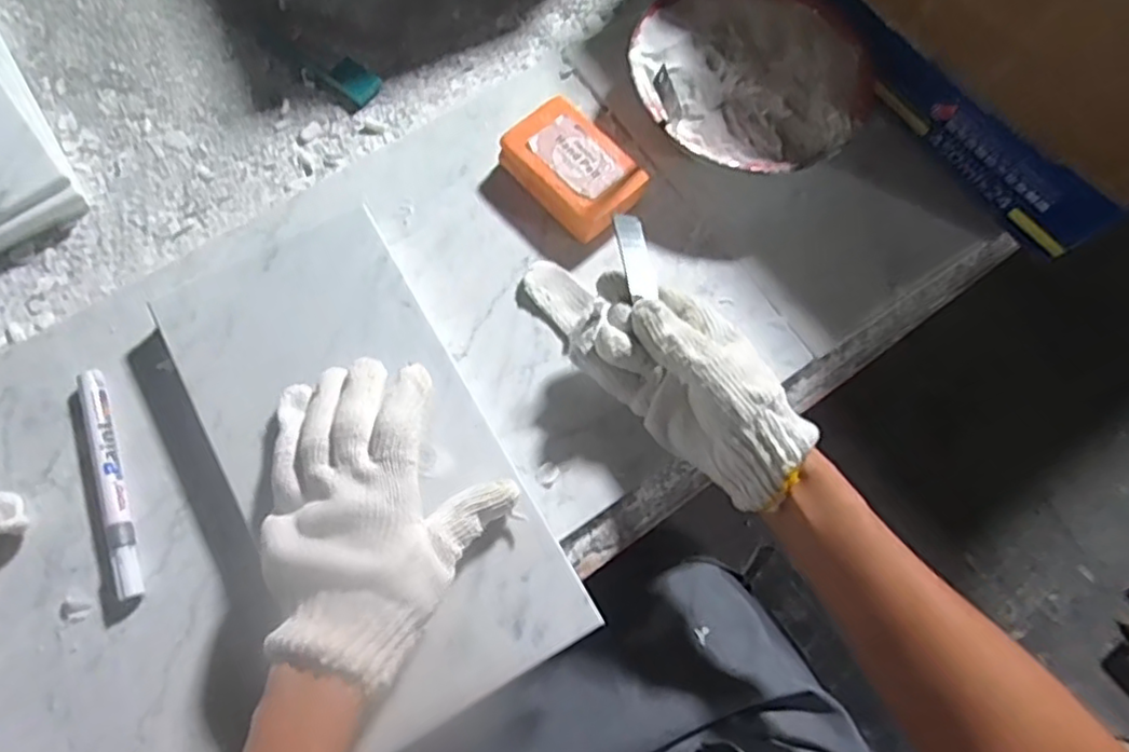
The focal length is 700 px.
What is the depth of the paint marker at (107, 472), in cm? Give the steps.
Edge pixels: (88, 370), (132, 600)
Real span parallel to the image plane ≈ 14.3 cm
Span in pixels = sqrt((132 - 88)^2 + (600 - 370)^2) = 234 px
Depth = focal length * real span / span in pixels = 700 * 14.3 / 234 = 42.8 cm
